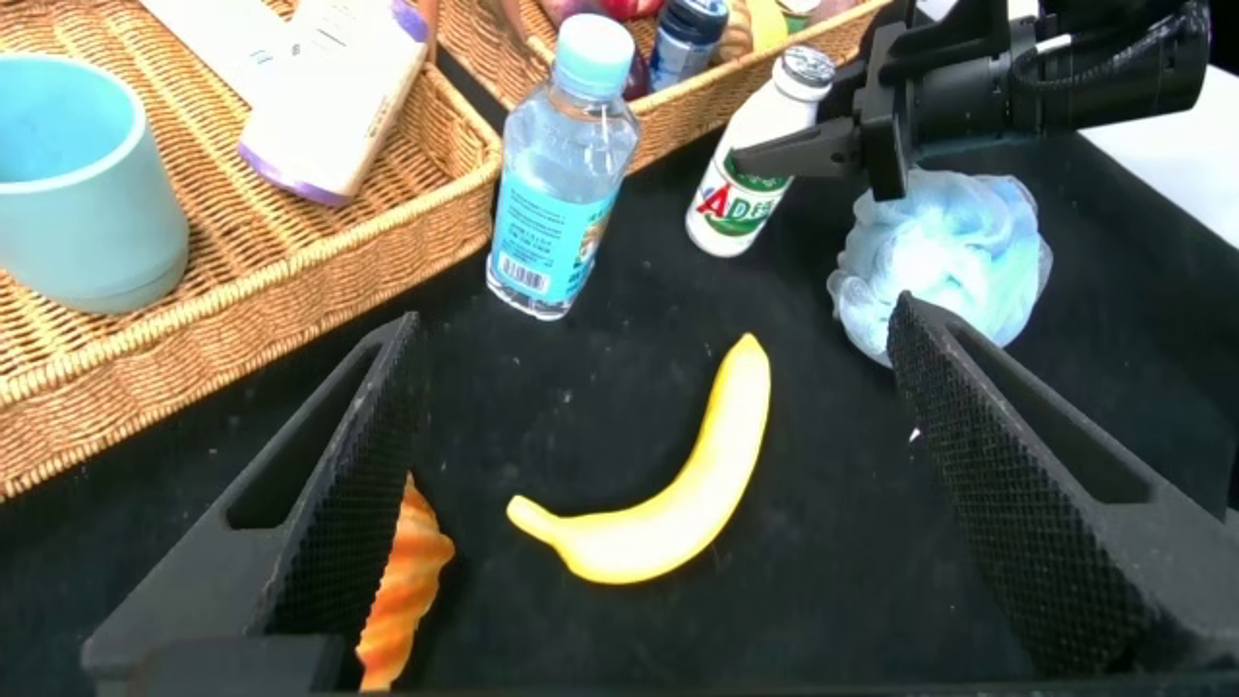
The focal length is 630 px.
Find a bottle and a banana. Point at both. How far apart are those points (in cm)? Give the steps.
Bottle: pixel (570, 128), depth ≈ 28.0 cm
Banana: pixel (626, 545), depth ≈ 29.7 cm
Difference across the image ≈ 19.4 cm
Depth difference = 29.7 - 28.0 = 1.7 cm
Straight-line distance = sqrt(difference across the image^2 + depth difference^2) = sqrt(19.4^2 + 1.7^2) = 19.5 cm
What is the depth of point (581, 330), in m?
0.386
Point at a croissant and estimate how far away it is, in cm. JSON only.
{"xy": [423, 550], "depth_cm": 26.5}
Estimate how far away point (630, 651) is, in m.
0.298
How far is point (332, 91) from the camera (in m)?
0.322
